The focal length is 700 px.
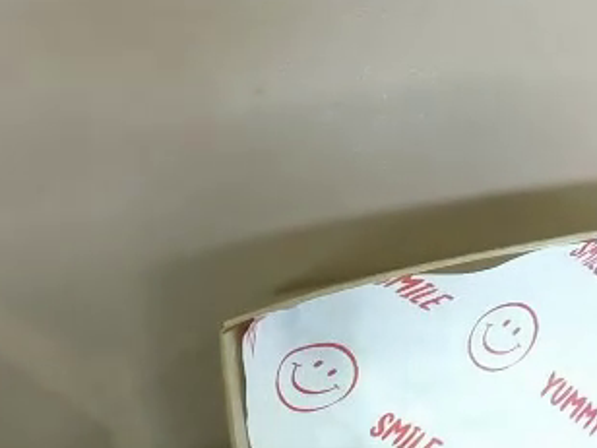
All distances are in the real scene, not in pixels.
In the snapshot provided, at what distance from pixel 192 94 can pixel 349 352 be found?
2.48 inches

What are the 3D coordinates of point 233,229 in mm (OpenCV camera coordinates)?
(-13, 1, 142)

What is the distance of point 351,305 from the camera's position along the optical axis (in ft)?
0.479

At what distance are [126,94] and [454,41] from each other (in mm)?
67

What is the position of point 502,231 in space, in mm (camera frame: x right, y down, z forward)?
(45, 1, 152)

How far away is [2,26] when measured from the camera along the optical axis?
0.126m

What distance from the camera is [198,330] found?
0.479ft

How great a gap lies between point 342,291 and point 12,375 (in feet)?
0.242

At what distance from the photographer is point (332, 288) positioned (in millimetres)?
139

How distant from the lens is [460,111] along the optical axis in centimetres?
14.3

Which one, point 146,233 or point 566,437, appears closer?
point 146,233

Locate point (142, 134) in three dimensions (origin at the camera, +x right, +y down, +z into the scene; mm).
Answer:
(-30, -18, 135)

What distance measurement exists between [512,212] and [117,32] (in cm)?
9.1

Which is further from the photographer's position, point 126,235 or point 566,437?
point 566,437

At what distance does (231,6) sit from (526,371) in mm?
106

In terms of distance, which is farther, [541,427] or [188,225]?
[541,427]

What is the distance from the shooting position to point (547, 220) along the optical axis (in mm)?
152

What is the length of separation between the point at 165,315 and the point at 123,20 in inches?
2.40

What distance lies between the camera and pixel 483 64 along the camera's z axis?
14.2 centimetres

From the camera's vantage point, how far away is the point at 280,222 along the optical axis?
5.65 inches

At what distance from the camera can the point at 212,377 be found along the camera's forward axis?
0.149 meters
